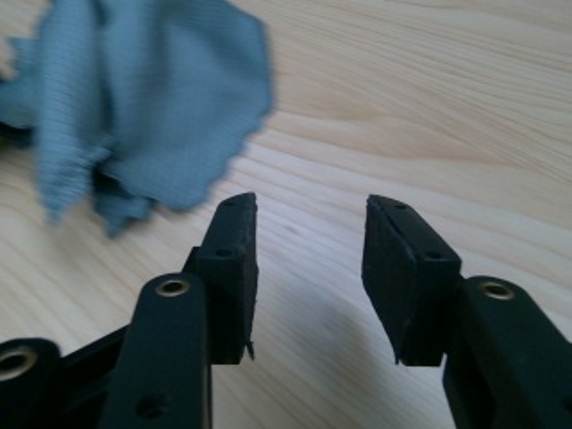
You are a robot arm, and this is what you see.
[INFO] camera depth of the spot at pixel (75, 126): 140 millimeters
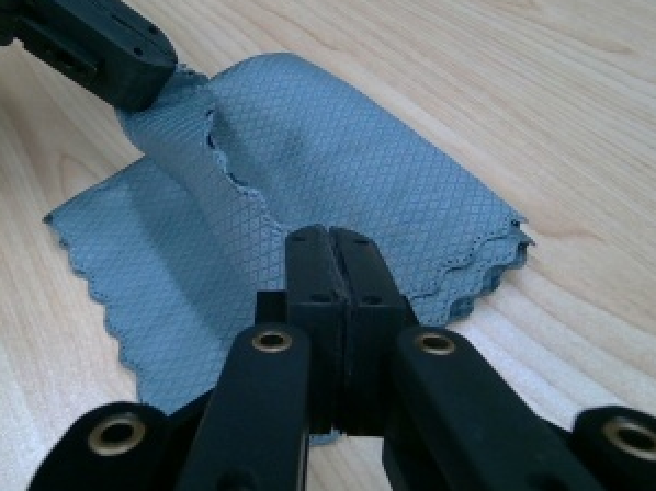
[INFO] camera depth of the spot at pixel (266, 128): 176 millimeters
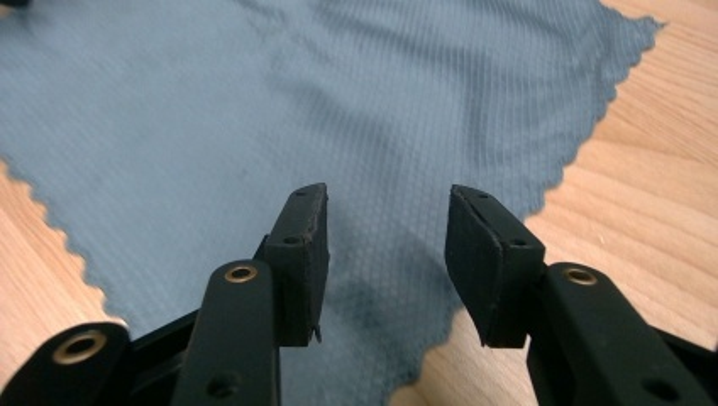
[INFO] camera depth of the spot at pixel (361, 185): 126 millimeters
